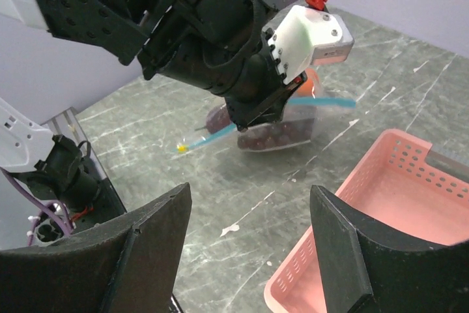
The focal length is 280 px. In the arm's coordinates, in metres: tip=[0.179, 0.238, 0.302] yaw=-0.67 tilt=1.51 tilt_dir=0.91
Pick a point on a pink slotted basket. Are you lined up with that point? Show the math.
Pink slotted basket: at (395, 188)
Where the gripper would land if lowered vertically: (297, 295)
Error right in the image ≈ 0.164 m
Error up in the image ≈ 0.147 m
Image right, in the arm's axes = (cos(yaw), sin(yaw)) = (cos(-0.67), sin(-0.67)) = (0.784, -0.621)
Image up, in the arm's axes = (-sin(yaw), cos(yaw)) = (0.621, 0.784)
Move = error right × image right + error up × image up = 0.164 × (0.784, -0.621) + 0.147 × (0.621, 0.784) = (0.220, 0.013) m
Goal = tip + move = (0.179, 0.238) + (0.220, 0.013) = (0.399, 0.251) m
Distance to move = √(0.220² + 0.013²) = 0.220 m
Lined up (within 0.02 m)? 0.220 ≥ 0.02, so no
